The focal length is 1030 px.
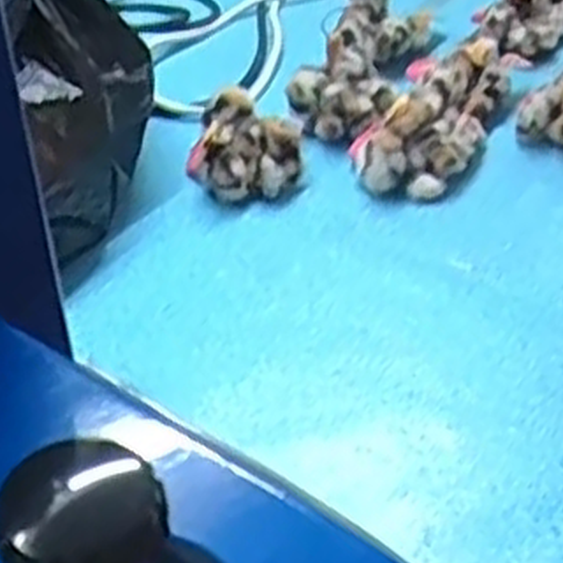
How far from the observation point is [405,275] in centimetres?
69.3

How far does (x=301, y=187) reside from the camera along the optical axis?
797mm

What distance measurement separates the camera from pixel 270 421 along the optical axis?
59.4 cm

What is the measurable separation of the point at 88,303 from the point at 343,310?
0.550ft

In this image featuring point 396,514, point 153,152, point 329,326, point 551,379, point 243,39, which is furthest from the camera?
point 243,39

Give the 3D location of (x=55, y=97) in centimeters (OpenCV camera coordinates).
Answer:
(-14.2, -11.5, 66.7)

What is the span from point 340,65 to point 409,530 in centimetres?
44.4

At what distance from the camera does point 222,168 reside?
2.480ft

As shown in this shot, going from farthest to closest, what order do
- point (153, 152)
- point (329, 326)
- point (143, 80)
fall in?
1. point (153, 152)
2. point (143, 80)
3. point (329, 326)

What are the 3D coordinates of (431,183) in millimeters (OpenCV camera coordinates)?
(111, -72, 763)

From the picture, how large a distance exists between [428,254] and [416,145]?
0.10 m

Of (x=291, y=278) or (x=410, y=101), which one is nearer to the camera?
(x=291, y=278)

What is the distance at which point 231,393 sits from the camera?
616 millimetres

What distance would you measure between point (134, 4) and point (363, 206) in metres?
0.44

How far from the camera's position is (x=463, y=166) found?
783 millimetres

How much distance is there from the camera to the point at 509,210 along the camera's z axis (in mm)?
764

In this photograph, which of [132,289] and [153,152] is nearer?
[132,289]

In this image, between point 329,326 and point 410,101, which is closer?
point 329,326

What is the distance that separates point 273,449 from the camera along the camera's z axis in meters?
0.58

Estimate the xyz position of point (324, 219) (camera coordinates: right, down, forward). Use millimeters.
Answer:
(32, -46, 759)

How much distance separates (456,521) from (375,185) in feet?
1.01

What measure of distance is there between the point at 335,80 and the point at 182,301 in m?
0.26

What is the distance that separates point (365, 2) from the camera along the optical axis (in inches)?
37.30
